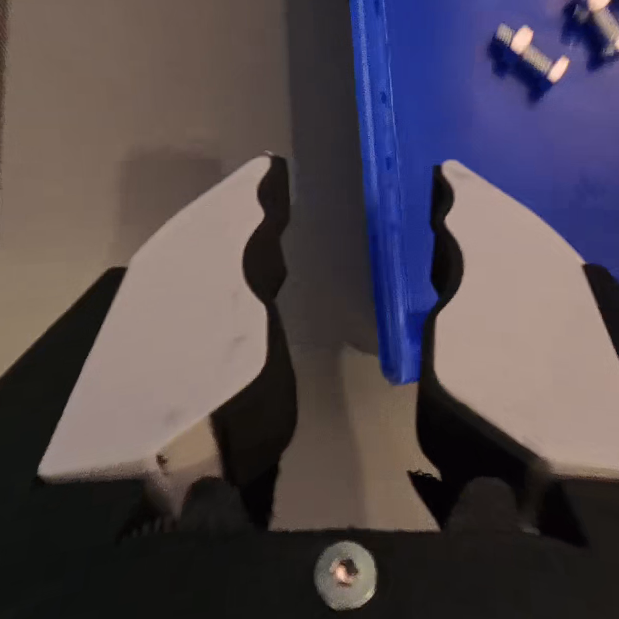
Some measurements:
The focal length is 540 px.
estimated depth of the spot at pixel (381, 353)	16 cm
estimated depth of the spot at pixel (136, 343)	8 cm
estimated depth of the spot at pixel (474, 247)	9 cm
